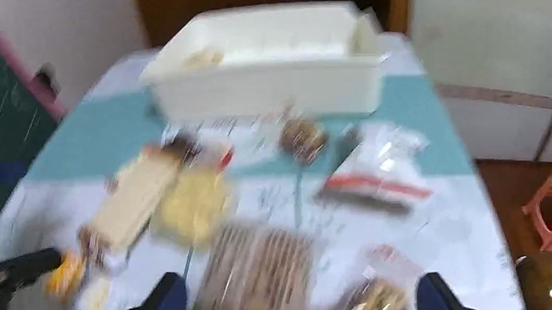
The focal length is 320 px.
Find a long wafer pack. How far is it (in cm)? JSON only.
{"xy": [138, 196], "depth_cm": 29.8}
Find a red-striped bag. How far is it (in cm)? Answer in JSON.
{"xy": [379, 172], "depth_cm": 26.9}
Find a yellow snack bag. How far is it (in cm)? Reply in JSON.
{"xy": [196, 209], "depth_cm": 28.2}
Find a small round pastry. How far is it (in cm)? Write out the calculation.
Position in the image: (303, 138)
Edge pixels: (290, 155), (315, 122)
Size in pixels = √((315 - 290)² + (155 - 122)²) = 41 px
True size ≈ 4.8 cm
Depth = focal length × true size / size in pixels = 320 × 4.8 / 41 = 37.5 cm
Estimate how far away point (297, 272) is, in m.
0.227
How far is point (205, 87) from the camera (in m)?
0.356
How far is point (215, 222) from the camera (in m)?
0.280
